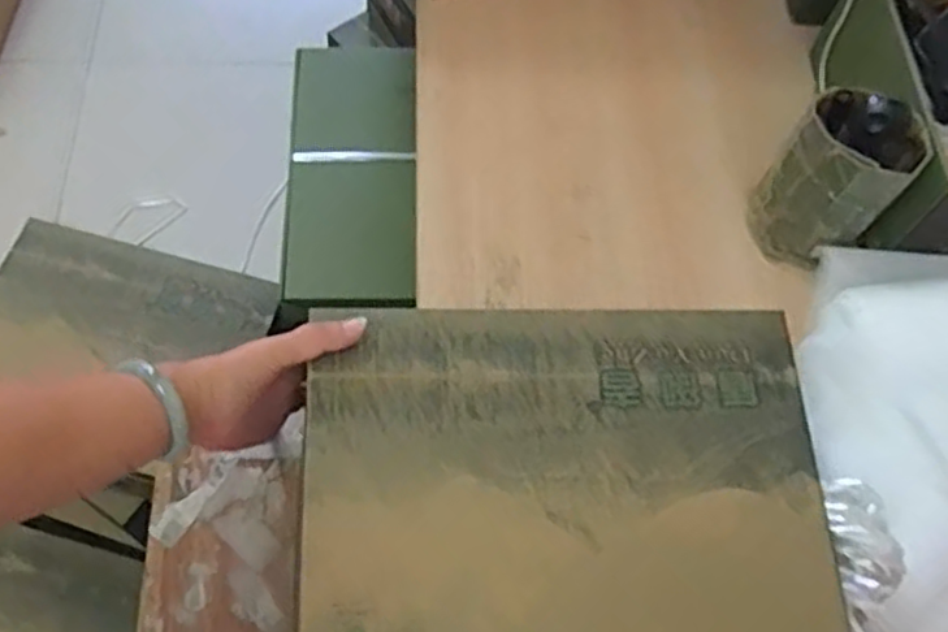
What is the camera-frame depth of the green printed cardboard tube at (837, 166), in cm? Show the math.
Edges: (890, 97), (778, 261)
Actual span parallel to the image plane ≈ 15.7 cm
Span in pixels = √((890 - 778)² + (261 - 97)²) = 199 px
Focal length ≈ 860 px
Depth = focal length × actual span / span in pixels = 860 × 15.7 / 199 = 67.8 cm
